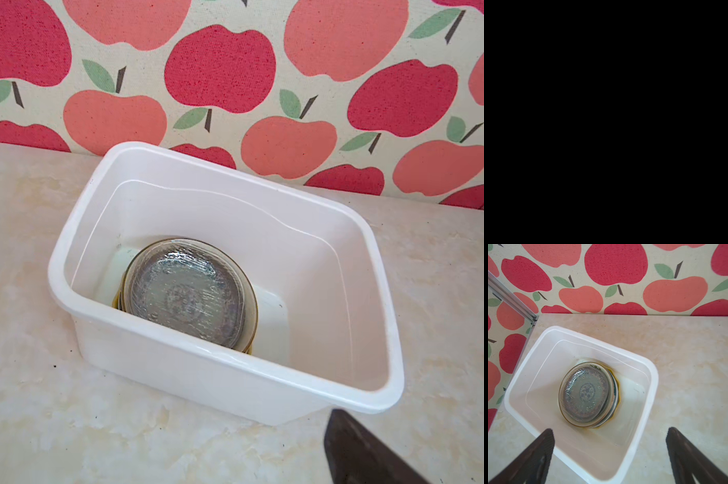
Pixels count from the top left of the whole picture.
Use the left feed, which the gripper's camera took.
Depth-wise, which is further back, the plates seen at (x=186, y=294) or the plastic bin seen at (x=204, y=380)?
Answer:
Of the plates seen at (x=186, y=294) and the plastic bin seen at (x=204, y=380), the one sitting further away is the plates.
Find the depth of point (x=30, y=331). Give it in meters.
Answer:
Point (x=30, y=331) is at a depth of 0.402 m.
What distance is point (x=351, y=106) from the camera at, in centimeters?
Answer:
The z-distance from the camera to point (x=351, y=106) is 69.1 cm.
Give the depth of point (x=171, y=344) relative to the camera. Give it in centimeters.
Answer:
Seen from the camera, point (x=171, y=344) lies at a depth of 28.3 cm.
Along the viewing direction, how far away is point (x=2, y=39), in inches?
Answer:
In this image, the depth of point (x=2, y=39) is roughly 17.5 in.
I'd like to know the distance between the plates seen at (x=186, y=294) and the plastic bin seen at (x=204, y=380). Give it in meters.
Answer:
The straight-line distance between the plates seen at (x=186, y=294) and the plastic bin seen at (x=204, y=380) is 0.132 m.
